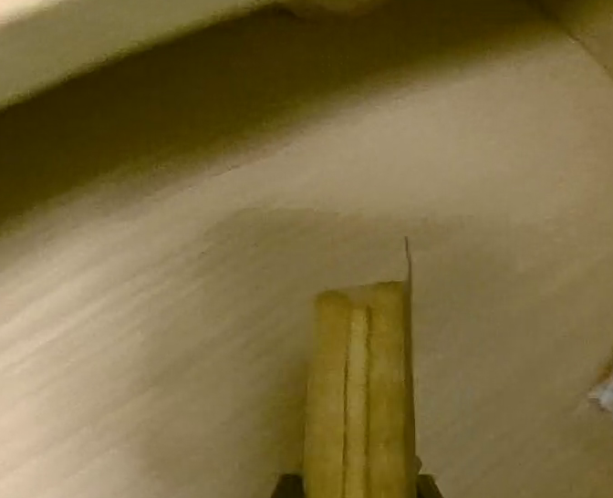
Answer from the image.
How far into the scene is point [587, 132], counting from the camera (centimetres)? Roughly is fine. Answer in a sentence. The camera sees point [587, 132] at a depth of 24 cm.
Is point [245, 431] nearer to the camera than point [51, 64], or the other way round? Answer in a sentence. Of the two, point [51, 64] and point [245, 431], the one nearest the camera is point [51, 64].
Calculate the distance from point [377, 366] to point [245, 431]. (in centimetres) Roughly is fine. Answer in a sentence. The straight-line distance between point [377, 366] and point [245, 431] is 6 cm.
How far is point [256, 255] from where the picture was taken (centimetres)? Roughly is fine. Answer in a sentence. Looking through the camera, point [256, 255] is about 19 cm away.
What's the camera's distance to point [377, 366] (centimetres)? Roughly is fine. Answer in a sentence. The depth of point [377, 366] is 12 cm.
